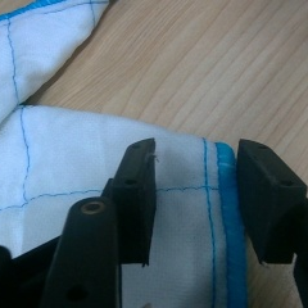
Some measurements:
In this image, the depth of the white quilted cloth seen at 28,159 is roughly 13 centimeters.
From pixel 198,36 to the white quilted cloth seen at 28,159 it is 10 centimeters.
In the depth comparison of pixel 195,211 and pixel 235,91, the closer one is pixel 195,211.
Of pixel 121,154 and pixel 198,36, the shallower in depth is pixel 121,154.
A straight line from pixel 195,211 to pixel 77,57 would be 11 centimeters long.
